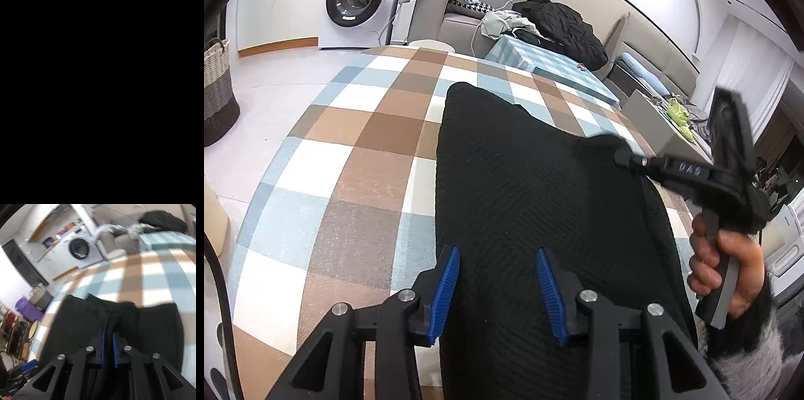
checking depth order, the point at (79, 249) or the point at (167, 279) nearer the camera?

The point at (167, 279).

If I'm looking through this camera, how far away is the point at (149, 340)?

Around 0.122 meters.

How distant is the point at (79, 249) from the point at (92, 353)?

Around 2.104 meters.

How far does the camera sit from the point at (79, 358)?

Around 0.063 meters.

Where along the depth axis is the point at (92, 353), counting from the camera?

Around 0.072 meters.

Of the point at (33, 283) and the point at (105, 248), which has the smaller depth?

The point at (105, 248).

